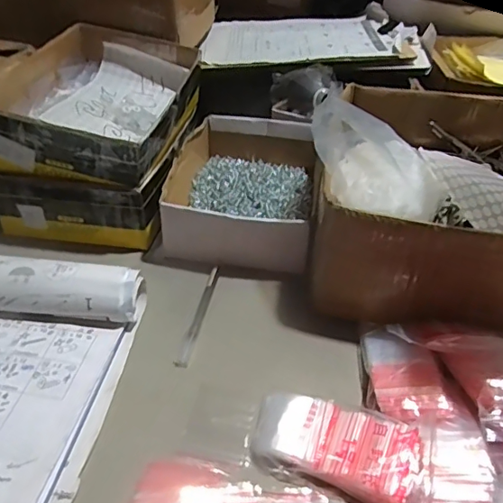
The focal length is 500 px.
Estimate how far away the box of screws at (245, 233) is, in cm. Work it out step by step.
Edge pixels: (235, 116), (235, 266)
Actual size across the line of sight ≈ 18.7 cm
Size in pixels = 266 − 116 = 150 px
Depth = focal length × actual size / size in pixels = 500 × 18.7 / 150 = 62.3 cm
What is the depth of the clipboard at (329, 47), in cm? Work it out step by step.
Edge pixels: (203, 41), (421, 44)
Actual size across the line of sight ≈ 35.2 cm
Size in pixels = √((421 − 203)² + (44 − 41)²) = 218 px
Depth = focal length × actual size / size in pixels = 500 × 35.2 / 218 = 80.7 cm
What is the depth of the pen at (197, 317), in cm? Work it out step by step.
Edge pixels: (218, 267), (179, 367)
Actual size across the line of sight ≈ 10.2 cm
Size in pixels = √((218 − 179)² + (367 − 267)²) = 107 px
Depth = focal length × actual size / size in pixels = 500 × 10.2 / 107 = 47.7 cm
